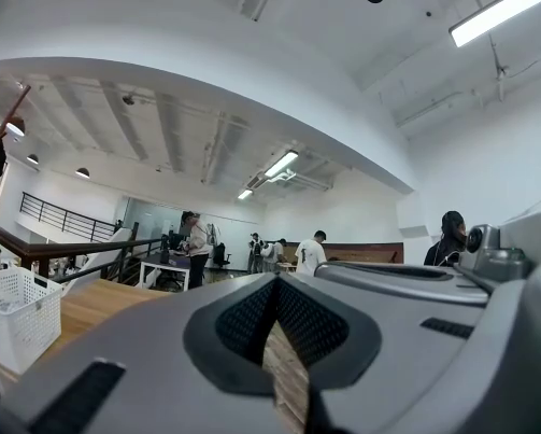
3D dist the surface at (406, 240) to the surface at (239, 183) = 5.01 m
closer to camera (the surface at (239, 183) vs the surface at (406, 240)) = the surface at (406, 240)
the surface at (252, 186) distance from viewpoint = 4.42 m
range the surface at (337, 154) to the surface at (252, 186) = 3.30 m
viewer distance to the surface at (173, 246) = 3.69 m
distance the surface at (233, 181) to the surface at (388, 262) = 4.95 m
